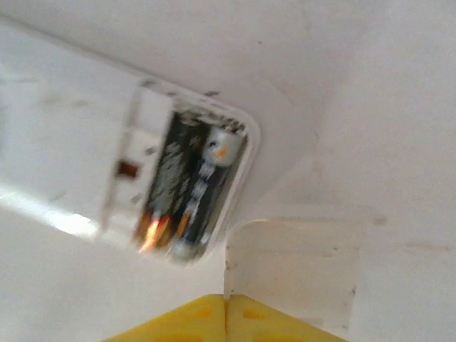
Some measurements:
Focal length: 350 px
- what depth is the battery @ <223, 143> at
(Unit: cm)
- Close to 10.0 centimeters.
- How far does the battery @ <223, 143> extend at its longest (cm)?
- It's 4.3 centimeters long.
